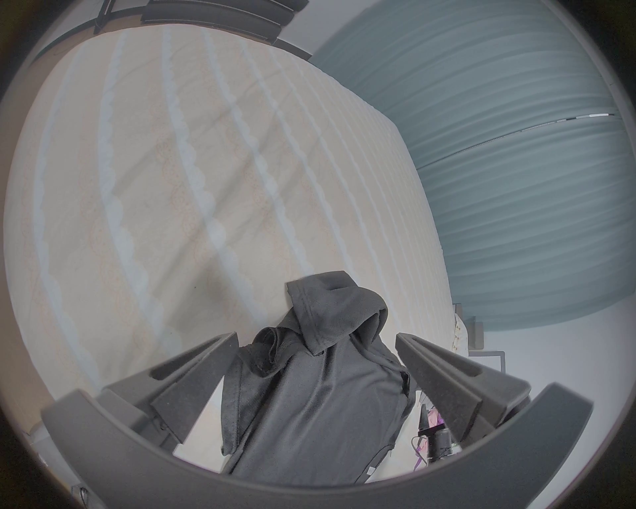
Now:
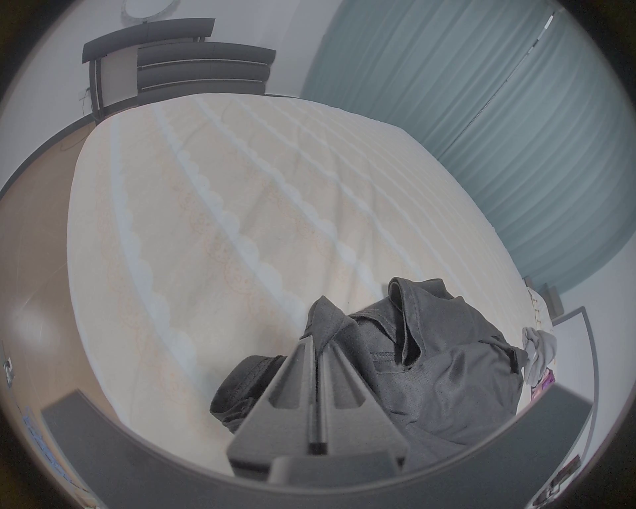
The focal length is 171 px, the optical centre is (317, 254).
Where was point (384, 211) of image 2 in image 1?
[298, 198]
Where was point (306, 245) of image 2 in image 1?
[172, 217]
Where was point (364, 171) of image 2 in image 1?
[303, 148]
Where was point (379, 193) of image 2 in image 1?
[307, 176]
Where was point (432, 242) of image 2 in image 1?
[348, 247]
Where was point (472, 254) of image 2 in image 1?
[398, 271]
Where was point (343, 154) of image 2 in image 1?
[289, 123]
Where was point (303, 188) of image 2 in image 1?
[205, 150]
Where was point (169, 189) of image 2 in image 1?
[79, 137]
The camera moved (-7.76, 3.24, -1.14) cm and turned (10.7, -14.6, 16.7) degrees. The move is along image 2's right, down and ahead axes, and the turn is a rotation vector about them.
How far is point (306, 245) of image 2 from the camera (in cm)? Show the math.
Same point in image 1: (172, 217)
Lens distortion: too large to triangulate
Depth ≈ 15.2 cm
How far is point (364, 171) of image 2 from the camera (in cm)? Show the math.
Same point in image 1: (303, 148)
Lens distortion: too large to triangulate
Depth ≈ 27.2 cm
